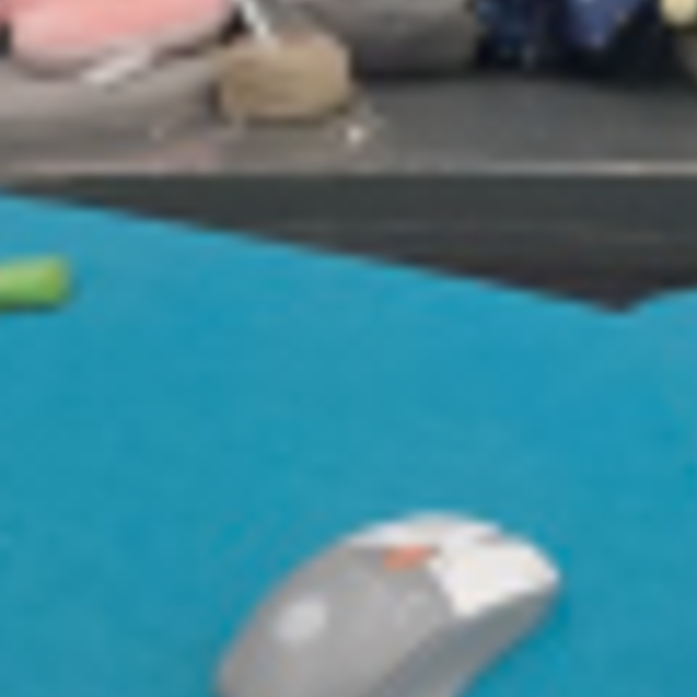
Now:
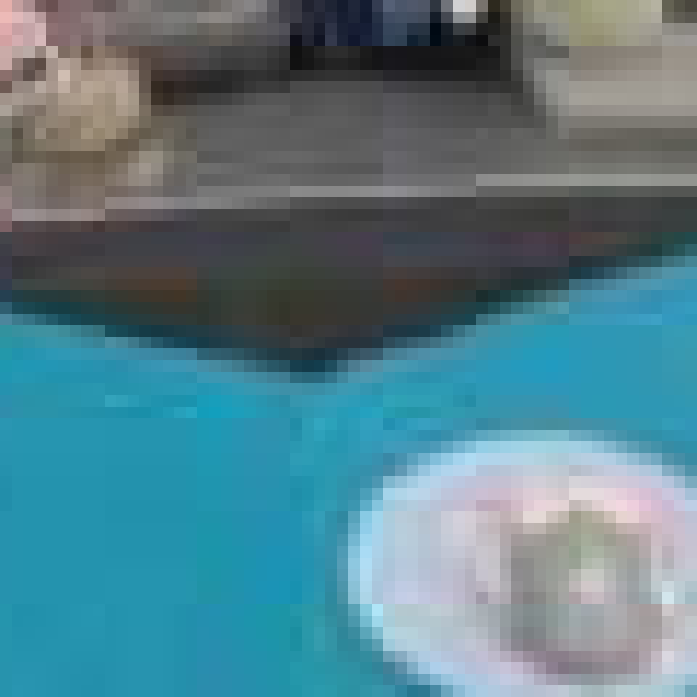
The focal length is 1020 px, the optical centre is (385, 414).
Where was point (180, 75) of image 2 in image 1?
[373, 60]
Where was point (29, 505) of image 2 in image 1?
[346, 397]
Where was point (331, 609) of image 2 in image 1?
out of view
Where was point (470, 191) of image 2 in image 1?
out of view
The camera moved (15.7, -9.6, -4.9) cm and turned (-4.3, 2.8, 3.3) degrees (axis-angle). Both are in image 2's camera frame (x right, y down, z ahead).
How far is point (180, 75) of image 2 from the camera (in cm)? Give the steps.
Match in image 1: (373, 60)
Lens distortion: too large to triangulate
Estimated depth ≈ 122.8 cm
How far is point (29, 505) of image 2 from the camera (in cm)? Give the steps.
Match in image 1: (346, 397)
Lens distortion: too large to triangulate
Estimated depth ≈ 55.3 cm
